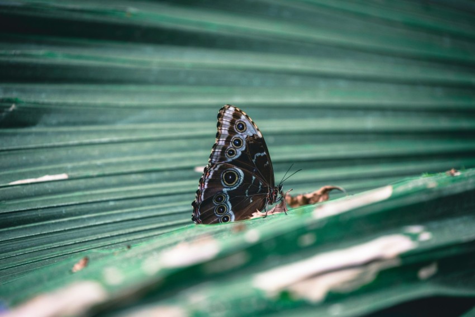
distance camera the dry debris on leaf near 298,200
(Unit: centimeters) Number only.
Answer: 26
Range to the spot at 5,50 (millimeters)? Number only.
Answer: 270
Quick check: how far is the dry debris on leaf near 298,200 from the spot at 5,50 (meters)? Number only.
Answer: 0.22
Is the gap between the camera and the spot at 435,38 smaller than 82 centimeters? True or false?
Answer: true
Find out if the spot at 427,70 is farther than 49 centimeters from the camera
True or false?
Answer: false
